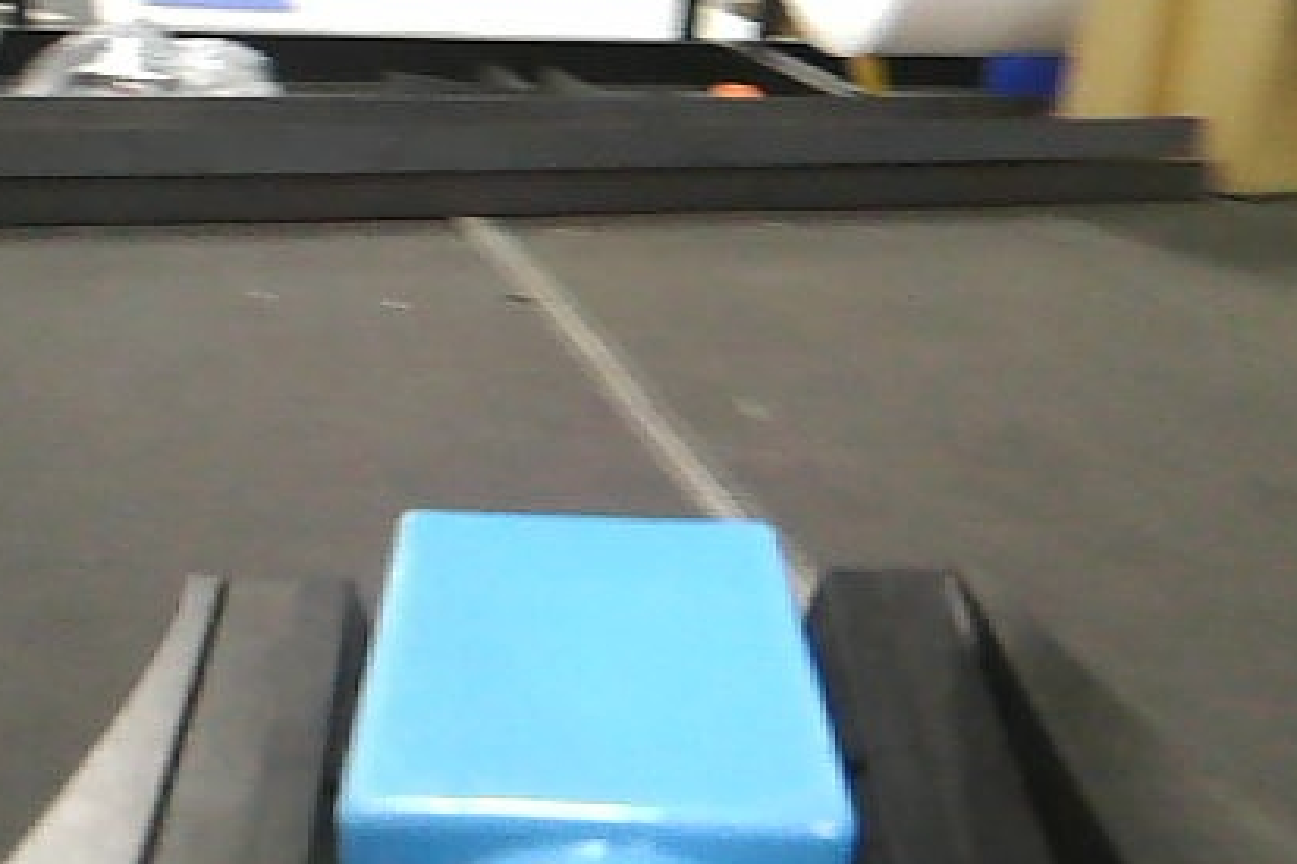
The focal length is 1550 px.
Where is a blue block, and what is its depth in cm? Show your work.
Position in the image: (598, 818)
Endpoints: (343, 791), (846, 791)
Size in the image = 846 - 343 = 503 px
Real size ≈ 2.9 cm
Depth = focal length × real size / size in the image = 1550 × 2.9 / 503 = 8.9 cm
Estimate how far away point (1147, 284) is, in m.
1.21
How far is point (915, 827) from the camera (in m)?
0.09
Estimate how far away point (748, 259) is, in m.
1.20
